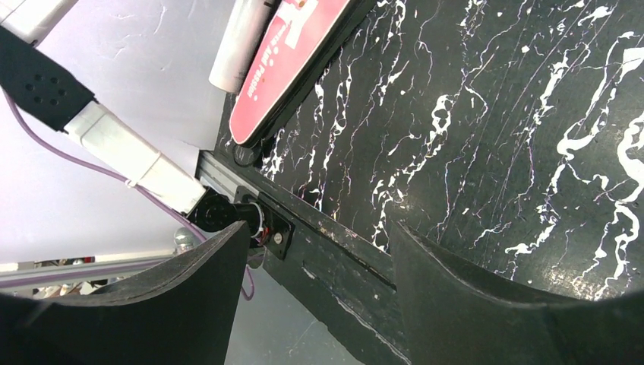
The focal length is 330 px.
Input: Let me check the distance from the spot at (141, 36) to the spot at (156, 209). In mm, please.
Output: 395 millimetres.
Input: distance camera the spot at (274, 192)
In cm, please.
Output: 60 centimetres.
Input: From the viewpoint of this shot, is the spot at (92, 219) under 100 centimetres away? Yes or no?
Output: Yes.
